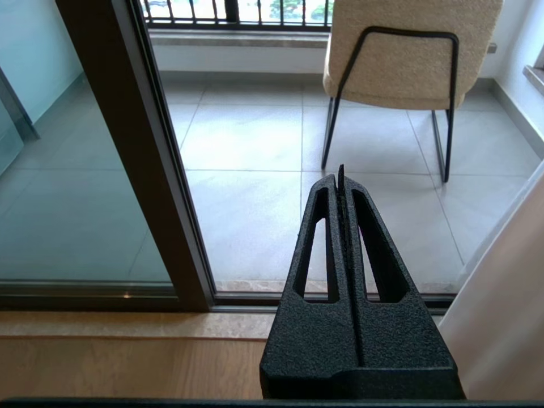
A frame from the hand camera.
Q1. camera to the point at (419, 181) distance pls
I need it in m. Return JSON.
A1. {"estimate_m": 1.67}

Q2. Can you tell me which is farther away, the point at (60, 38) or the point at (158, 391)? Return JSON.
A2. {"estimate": "point at (158, 391)"}

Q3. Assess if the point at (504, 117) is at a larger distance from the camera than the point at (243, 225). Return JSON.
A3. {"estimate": true}

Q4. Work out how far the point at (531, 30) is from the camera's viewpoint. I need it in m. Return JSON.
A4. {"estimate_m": 1.84}

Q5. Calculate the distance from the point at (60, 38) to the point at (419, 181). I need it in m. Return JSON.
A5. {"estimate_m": 1.47}

